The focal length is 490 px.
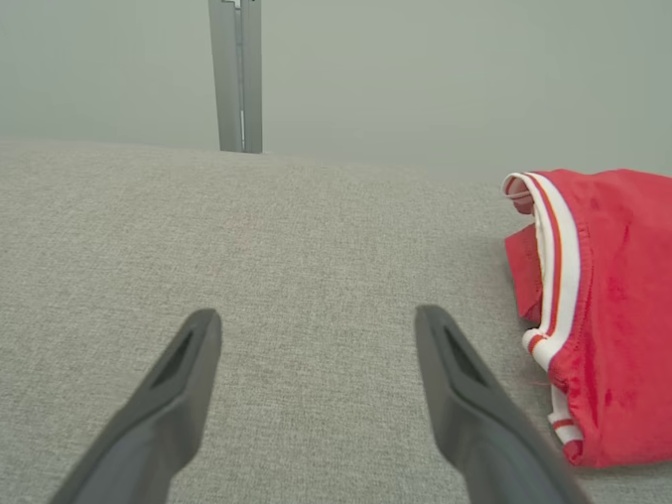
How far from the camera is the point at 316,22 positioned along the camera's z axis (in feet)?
2.38

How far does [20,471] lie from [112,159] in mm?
324

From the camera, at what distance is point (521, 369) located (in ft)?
0.83

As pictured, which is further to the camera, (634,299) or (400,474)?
(634,299)

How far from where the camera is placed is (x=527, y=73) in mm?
750

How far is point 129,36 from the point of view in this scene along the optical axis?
74.0 centimetres

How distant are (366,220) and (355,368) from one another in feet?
0.49

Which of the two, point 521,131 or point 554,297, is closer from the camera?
point 554,297

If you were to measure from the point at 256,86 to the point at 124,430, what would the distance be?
772 millimetres

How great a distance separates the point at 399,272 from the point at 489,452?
0.24 m

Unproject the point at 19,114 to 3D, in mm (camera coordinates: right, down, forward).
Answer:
(-544, -238, 814)

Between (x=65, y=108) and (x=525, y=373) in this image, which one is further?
(x=65, y=108)

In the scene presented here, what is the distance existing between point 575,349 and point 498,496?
184 millimetres

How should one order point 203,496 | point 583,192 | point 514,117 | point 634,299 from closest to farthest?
point 203,496
point 634,299
point 583,192
point 514,117

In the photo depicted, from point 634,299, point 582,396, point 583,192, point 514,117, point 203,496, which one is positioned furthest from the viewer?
point 514,117

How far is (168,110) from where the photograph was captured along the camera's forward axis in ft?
2.62

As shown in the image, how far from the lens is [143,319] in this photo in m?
0.26

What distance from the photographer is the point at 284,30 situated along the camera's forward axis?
73.5 centimetres

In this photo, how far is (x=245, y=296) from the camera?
27.9 cm

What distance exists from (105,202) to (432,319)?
325 millimetres

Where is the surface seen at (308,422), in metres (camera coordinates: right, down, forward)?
(-0.012, 0.077, 0.216)

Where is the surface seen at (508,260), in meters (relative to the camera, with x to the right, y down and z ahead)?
(0.116, 0.006, 0.337)

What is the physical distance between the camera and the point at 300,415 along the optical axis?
0.22 metres
